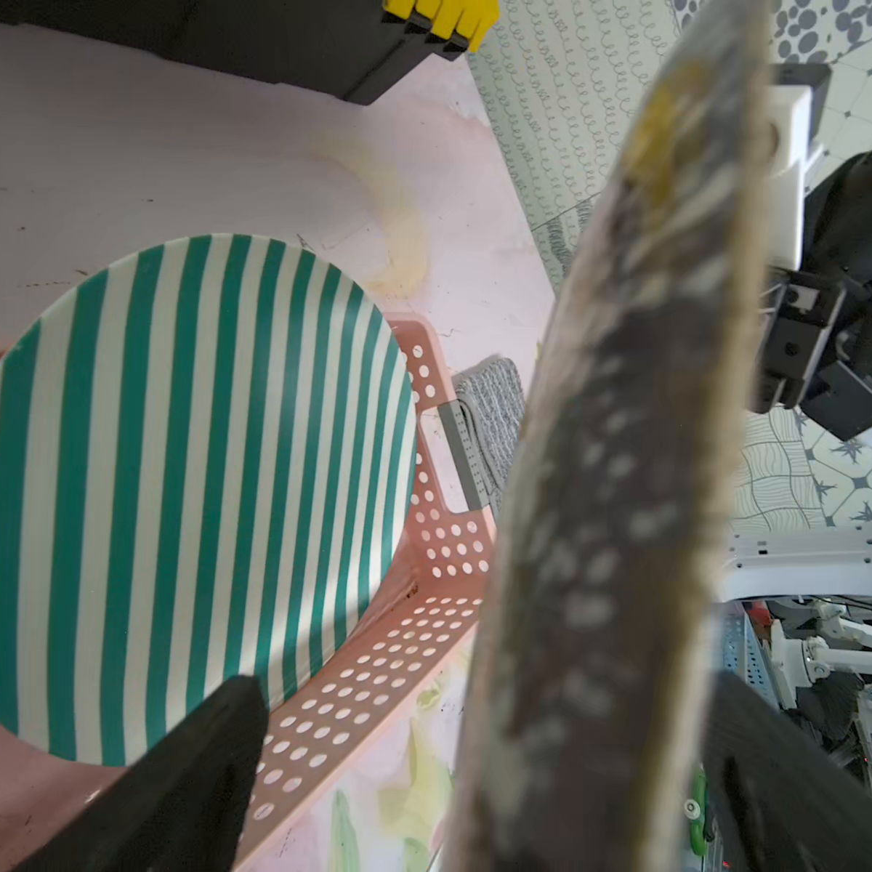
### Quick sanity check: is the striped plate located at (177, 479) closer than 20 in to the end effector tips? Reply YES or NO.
YES

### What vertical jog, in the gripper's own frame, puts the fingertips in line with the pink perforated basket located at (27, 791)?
5.2 in down

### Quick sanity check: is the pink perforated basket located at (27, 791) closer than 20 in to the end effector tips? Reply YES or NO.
YES

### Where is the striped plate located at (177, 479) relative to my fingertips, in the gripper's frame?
5.4 in left, then 1.3 in down, then 5.0 in forward

